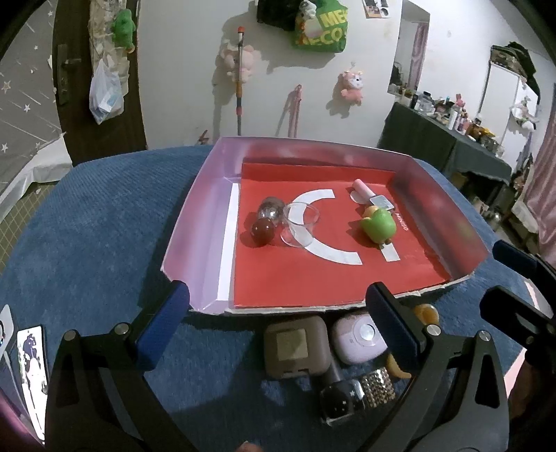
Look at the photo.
Grasp planning: width of the brown ball located at x=263, y=229?
[A] 2.6 cm
[B] 5.4 cm
[C] 1.3 cm

[A] 2.6 cm

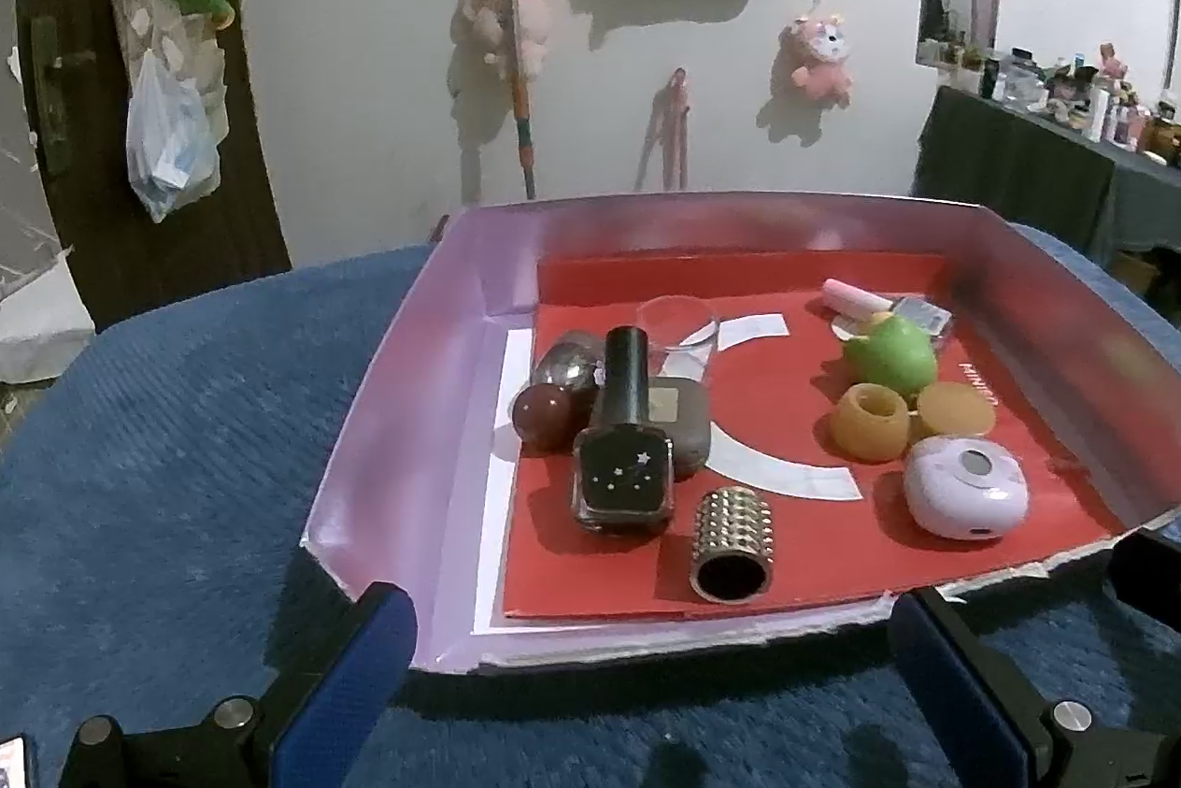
Grasp planning: width of the gold studded cylinder located at x=734, y=522?
[A] 1.3 cm
[B] 0.4 cm
[C] 2.4 cm
[D] 0.7 cm

[C] 2.4 cm

